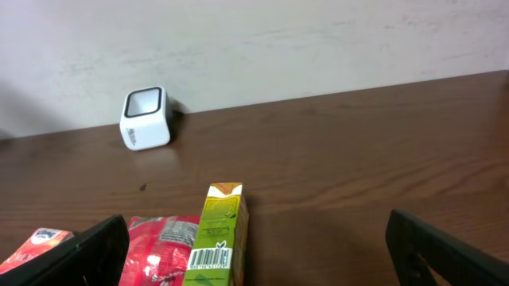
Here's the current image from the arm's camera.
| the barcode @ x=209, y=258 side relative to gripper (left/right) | left |
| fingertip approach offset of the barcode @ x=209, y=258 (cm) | 8.3 |
